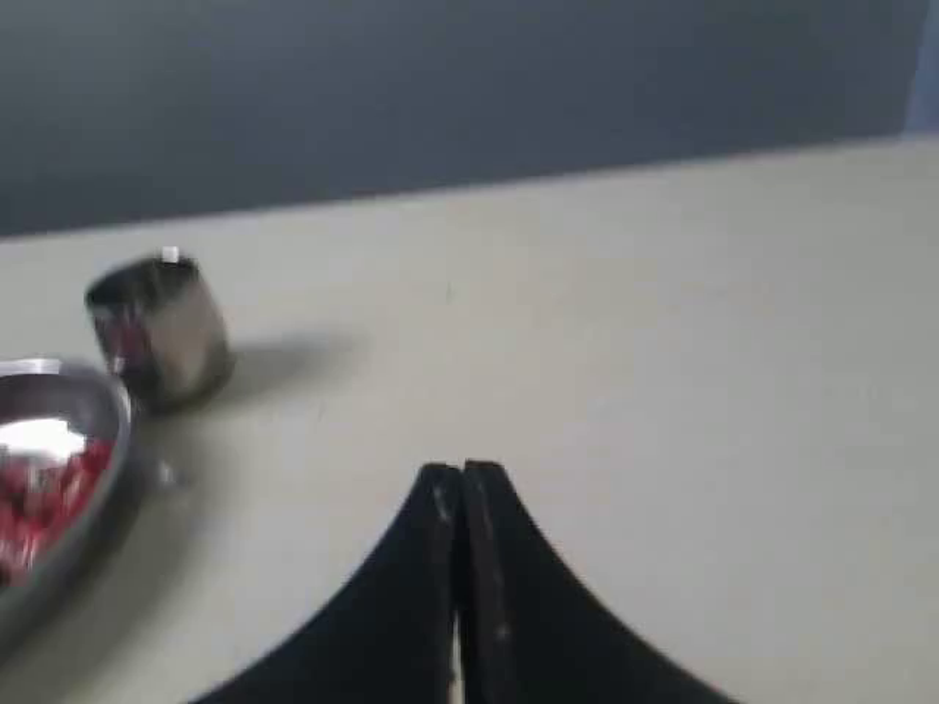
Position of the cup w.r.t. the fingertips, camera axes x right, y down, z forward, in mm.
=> (-183, -26, 314)
